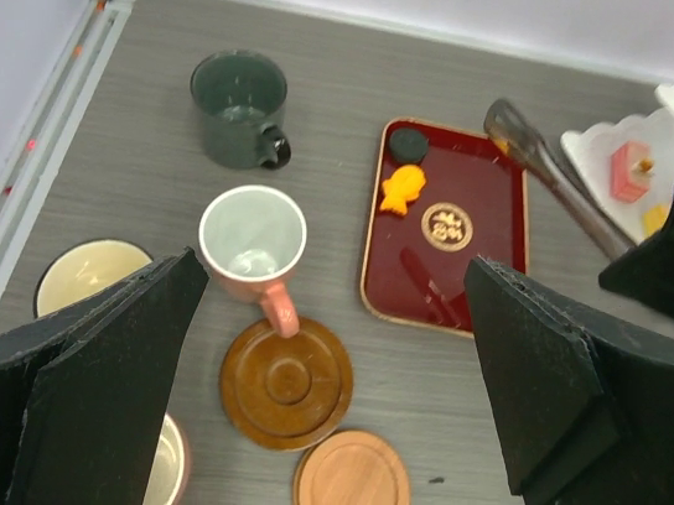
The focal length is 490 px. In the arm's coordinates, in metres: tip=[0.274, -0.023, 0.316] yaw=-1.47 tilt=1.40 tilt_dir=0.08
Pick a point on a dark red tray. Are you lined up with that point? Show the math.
Dark red tray: pixel (475, 189)
Where the gripper would land, going straight down: (285, 405)
Offset right in the image ≈ 0.200 m
Offset up in the image ≈ 0.233 m
Image right, in the arm's axes = (cos(yaw), sin(yaw)) = (cos(-1.47), sin(-1.47)) = (0.101, -0.995)
Image up, in the arm's axes = (-sin(yaw), cos(yaw)) = (0.995, 0.101)
Move = offset right * image right + offset up * image up = 0.200 * (0.101, -0.995) + 0.233 * (0.995, 0.101) = (0.252, -0.175) m
New position = tip + move = (0.274, -0.023) + (0.252, -0.175) = (0.526, -0.198) m
Length of the move = sqrt(0.252^2 + (-0.175)^2) = 0.307 m
Lined up (within 0.02 m)? 0.307 >= 0.02, so no
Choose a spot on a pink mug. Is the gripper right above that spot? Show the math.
Pink mug: pixel (252, 227)
Where the gripper would land, going straight down: (285, 405)
Offset right in the image ≈ -0.039 m
Offset up in the image ≈ 0.142 m
Image right, in the arm's axes = (cos(yaw), sin(yaw)) = (cos(-1.47), sin(-1.47)) = (0.101, -0.995)
Image up, in the arm's axes = (-sin(yaw), cos(yaw)) = (0.995, 0.101)
Move = offset right * image right + offset up * image up = -0.039 * (0.101, -0.995) + 0.142 * (0.995, 0.101) = (0.137, 0.053) m
New position = tip + move = (0.274, -0.023) + (0.137, 0.053) = (0.411, 0.030) m
Length of the move = sqrt(0.137^2 + 0.053^2) = 0.147 m
Lined up (within 0.02 m)? 0.147 >= 0.02, so no
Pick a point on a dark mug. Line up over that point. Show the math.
Dark mug: pixel (238, 87)
Where the gripper would land, going straight down: (285, 405)
Offset right in the image ≈ -0.067 m
Offset up in the image ≈ 0.303 m
Image right, in the arm's axes = (cos(yaw), sin(yaw)) = (cos(-1.47), sin(-1.47)) = (0.101, -0.995)
Image up, in the arm's axes = (-sin(yaw), cos(yaw)) = (0.995, 0.101)
Move = offset right * image right + offset up * image up = -0.067 * (0.101, -0.995) + 0.303 * (0.995, 0.101) = (0.295, 0.097) m
New position = tip + move = (0.274, -0.023) + (0.295, 0.097) = (0.569, 0.074) m
Length of the move = sqrt(0.295^2 + 0.097^2) = 0.311 m
Lined up before moving (within 0.02 m)? 0.311 >= 0.02, so no
